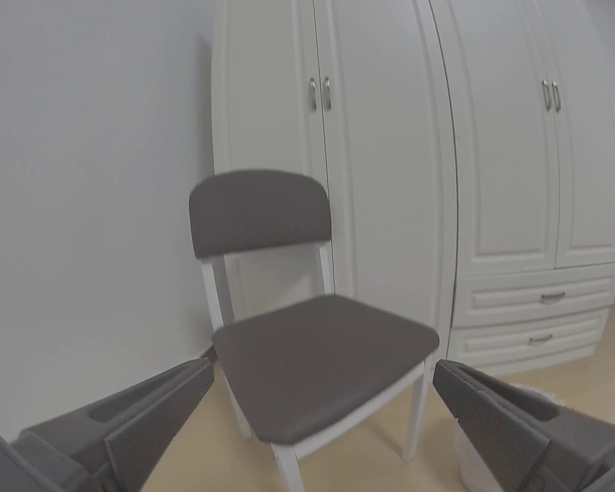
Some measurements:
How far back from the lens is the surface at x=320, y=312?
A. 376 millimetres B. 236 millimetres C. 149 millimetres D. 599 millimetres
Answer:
D
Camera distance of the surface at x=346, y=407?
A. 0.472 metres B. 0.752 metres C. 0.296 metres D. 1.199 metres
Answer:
C
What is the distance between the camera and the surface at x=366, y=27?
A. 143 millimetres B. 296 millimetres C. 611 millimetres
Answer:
C
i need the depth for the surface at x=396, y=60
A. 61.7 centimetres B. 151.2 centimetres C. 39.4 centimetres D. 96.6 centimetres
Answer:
A
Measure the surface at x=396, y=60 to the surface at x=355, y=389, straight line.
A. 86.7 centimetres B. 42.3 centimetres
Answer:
A
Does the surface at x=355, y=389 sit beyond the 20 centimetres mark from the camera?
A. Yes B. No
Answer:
A
